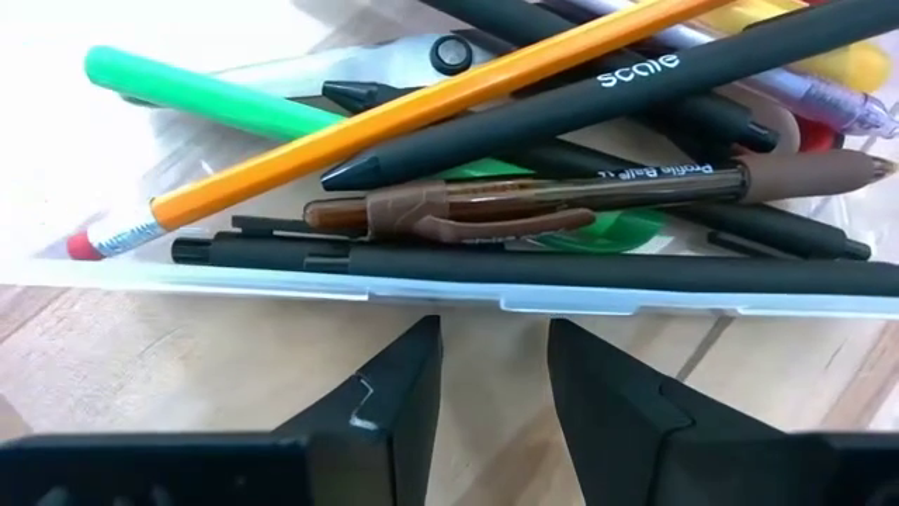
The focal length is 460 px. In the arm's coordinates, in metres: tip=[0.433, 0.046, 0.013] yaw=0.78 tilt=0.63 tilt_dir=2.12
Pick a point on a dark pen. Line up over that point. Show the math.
Dark pen: pixel (731, 73)
Going straight down, the gripper lands at: (493, 338)
Offset right in the picture ≈ 0.036 m
Offset up in the picture ≈ 0.046 m
Picture right, in the arm's axes = (cos(yaw), sin(yaw)) = (cos(0.78), sin(0.78)) = (0.711, 0.703)
Picture up, in the arm's axes = (-sin(yaw), cos(yaw)) = (-0.703, 0.711)
Move = offset right * picture right + offset up * picture up = 0.036 * (0.711, 0.703) + 0.046 * (-0.703, 0.711) = (-0.007, 0.058) m
Goal = tip + move = (0.433, 0.046) + (-0.007, 0.058) = (0.426, 0.104) m
Length of the move = sqrt((-0.007)^2 + 0.058^2) = 0.058 m
Lined up before the move (within 0.02 m)? 0.058 >= 0.02, so no
